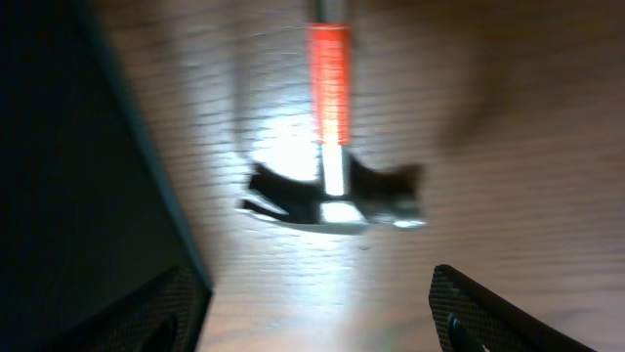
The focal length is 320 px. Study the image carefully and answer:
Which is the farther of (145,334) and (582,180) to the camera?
(582,180)

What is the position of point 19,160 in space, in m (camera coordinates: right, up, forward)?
(-0.067, 0.003, 0.073)

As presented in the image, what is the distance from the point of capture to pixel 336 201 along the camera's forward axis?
0.371 feet

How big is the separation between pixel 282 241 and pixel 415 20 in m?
0.103

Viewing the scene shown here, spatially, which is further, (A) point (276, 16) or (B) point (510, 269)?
(B) point (510, 269)

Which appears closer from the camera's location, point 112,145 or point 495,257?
point 112,145

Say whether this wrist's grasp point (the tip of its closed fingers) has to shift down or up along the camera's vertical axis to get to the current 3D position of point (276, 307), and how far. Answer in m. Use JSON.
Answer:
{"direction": "down", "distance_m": 0.040}

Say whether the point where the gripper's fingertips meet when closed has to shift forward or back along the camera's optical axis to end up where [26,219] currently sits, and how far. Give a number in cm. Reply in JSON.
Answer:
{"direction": "back", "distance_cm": 2.0}

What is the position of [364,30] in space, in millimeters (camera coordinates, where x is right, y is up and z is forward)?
(16, 42, 91)

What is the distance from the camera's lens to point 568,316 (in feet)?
0.565

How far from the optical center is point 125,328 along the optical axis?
0.063m

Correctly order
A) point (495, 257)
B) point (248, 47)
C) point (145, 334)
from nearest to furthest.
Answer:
point (145, 334) < point (248, 47) < point (495, 257)

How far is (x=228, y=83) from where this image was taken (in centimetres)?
10.3

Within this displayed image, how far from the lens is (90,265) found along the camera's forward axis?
0.302ft

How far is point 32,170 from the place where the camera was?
76 millimetres

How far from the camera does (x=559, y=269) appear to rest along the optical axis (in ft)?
0.489

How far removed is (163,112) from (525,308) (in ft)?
0.659

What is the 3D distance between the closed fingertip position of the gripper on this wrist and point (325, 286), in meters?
0.074

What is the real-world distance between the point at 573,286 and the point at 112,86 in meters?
0.219

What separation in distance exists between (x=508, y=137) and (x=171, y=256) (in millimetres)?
139

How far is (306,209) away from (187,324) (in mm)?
56

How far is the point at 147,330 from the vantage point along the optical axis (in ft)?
0.235

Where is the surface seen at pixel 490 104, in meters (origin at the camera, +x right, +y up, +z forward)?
(0.059, 0.023, 0.102)

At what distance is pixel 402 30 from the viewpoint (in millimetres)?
91

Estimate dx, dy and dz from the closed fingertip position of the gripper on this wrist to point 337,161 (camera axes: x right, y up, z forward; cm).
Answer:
(1.0, 3.9, 1.4)

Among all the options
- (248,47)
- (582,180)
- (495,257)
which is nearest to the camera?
(248,47)

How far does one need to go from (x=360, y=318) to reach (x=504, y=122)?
13.0cm
